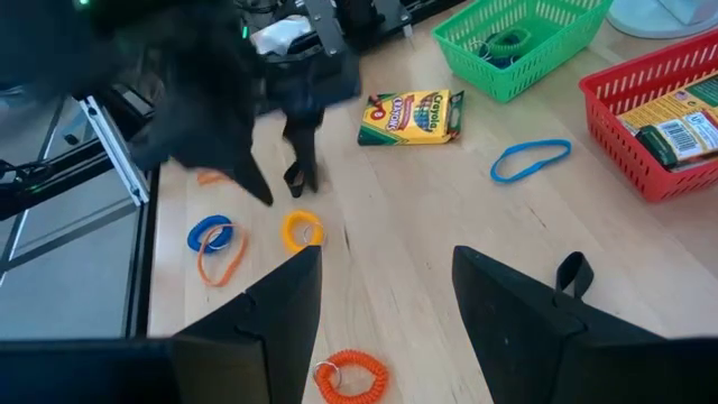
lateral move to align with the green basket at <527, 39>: Right 181 mm
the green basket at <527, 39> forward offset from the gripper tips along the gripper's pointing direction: 350 mm
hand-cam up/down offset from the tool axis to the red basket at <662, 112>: Up 19 mm
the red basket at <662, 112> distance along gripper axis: 209 mm
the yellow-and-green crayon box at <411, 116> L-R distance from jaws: Right 49 mm
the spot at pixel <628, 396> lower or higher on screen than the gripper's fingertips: Lower
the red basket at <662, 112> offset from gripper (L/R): Right 241 mm
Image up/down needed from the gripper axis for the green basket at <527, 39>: Up
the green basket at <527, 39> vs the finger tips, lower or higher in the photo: Higher
